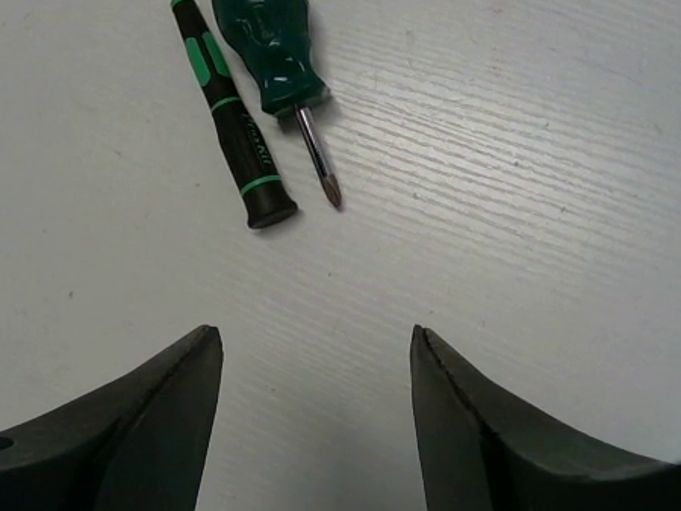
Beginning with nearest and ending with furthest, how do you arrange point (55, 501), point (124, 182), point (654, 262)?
point (55, 501) → point (654, 262) → point (124, 182)

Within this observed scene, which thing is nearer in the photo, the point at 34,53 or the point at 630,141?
the point at 630,141

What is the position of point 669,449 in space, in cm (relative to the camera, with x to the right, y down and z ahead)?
(11.4, 6.7, 20.1)

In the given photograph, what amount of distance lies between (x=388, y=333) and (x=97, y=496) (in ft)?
0.508

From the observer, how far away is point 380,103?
0.227 m

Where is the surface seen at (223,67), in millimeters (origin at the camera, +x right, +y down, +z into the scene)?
(-45, -72, 231)

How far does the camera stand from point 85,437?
0.078 meters

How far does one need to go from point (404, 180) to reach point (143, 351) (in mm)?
125

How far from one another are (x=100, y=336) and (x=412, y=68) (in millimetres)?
165

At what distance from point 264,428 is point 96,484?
15.9 centimetres

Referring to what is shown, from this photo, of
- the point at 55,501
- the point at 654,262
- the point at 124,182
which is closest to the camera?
the point at 55,501

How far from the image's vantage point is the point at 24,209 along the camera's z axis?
254 millimetres

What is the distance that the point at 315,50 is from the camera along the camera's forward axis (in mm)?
233

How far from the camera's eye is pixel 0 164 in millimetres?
257

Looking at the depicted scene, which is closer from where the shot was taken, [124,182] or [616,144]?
[616,144]

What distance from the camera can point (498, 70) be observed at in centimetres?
21.9

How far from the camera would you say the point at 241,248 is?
23.4 centimetres

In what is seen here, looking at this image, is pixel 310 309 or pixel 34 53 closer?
pixel 310 309

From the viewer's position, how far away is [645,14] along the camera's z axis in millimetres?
211

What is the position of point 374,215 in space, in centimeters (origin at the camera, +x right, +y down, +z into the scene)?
(1.3, -1.5, 22.5)

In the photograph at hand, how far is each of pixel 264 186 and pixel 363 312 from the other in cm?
6.0

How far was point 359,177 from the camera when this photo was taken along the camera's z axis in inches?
8.93

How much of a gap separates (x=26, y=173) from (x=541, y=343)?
22.2cm
